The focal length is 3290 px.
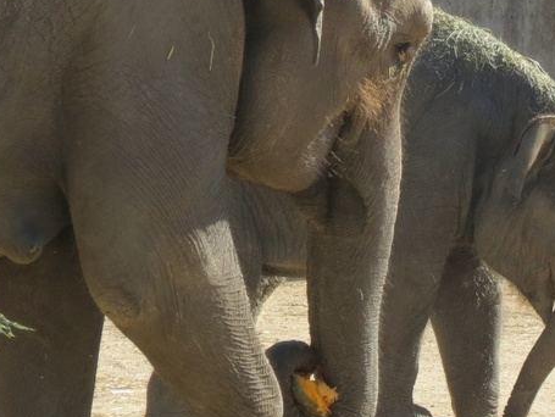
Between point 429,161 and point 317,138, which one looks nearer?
point 317,138

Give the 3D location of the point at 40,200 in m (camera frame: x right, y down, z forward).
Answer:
(-0.51, -0.02, 7.03)

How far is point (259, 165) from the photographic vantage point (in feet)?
25.0

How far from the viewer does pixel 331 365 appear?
8.26 m

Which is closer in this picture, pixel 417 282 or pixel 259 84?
pixel 259 84

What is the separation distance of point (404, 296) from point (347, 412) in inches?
165

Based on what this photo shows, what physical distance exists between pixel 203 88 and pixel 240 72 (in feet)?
0.93

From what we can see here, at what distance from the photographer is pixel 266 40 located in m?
7.30

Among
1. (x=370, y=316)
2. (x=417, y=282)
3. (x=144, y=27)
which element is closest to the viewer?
(x=144, y=27)

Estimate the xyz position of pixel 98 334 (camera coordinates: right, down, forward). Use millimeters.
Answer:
(-445, 313, 8164)

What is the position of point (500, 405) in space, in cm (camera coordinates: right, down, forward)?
(97, 86, 1433)

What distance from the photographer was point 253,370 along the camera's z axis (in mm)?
7232

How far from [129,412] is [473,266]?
1.56 m

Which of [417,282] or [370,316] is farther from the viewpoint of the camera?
[417,282]

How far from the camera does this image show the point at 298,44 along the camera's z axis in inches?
288

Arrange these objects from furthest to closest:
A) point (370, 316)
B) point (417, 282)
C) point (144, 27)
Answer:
point (417, 282)
point (370, 316)
point (144, 27)

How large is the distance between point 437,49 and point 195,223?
234 inches

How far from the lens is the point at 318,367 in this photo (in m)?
8.35

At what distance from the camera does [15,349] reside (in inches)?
319

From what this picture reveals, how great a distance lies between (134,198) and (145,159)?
84mm

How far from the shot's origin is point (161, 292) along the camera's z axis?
6900 millimetres

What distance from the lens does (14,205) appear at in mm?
6967

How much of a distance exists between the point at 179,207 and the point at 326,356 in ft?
4.93
